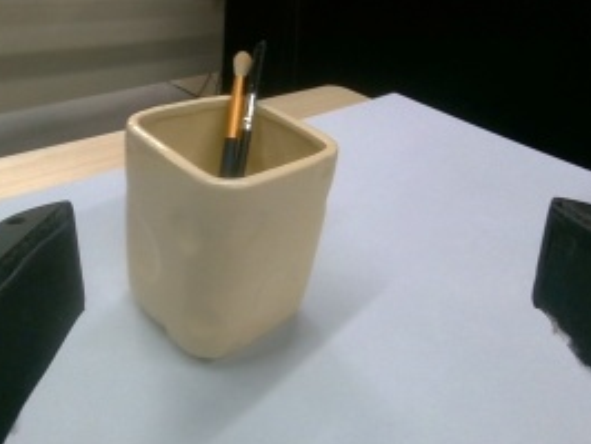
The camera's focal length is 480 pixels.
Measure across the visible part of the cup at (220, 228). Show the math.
Actual size ≈ 9.7 cm
Opposite edges: (126, 211), (316, 247)
Size in the image = √((316 − 126)² + (247 − 211)²) = 193 px
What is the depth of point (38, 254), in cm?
7.5
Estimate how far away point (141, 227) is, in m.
0.232
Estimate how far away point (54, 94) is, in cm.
144.9
